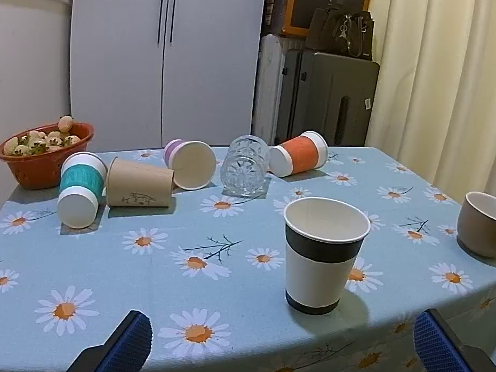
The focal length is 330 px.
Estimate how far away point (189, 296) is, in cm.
30.0
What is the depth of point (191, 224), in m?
0.409
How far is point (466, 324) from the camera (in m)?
0.380
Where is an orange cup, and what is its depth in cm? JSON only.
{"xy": [298, 153], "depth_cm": 55.3}
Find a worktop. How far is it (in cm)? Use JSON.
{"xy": [96, 270], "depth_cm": 30.8}
